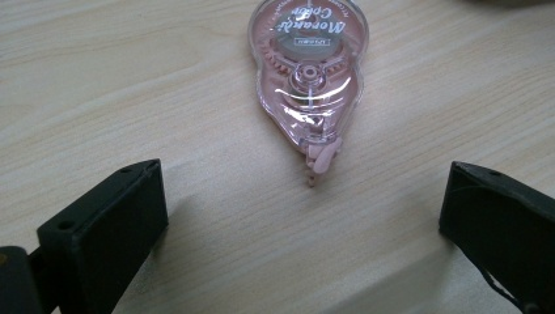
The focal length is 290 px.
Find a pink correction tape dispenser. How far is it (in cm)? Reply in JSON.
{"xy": [306, 34], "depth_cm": 11.8}
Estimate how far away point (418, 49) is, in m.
0.132
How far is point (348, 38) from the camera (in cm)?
11.9
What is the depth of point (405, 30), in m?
0.138
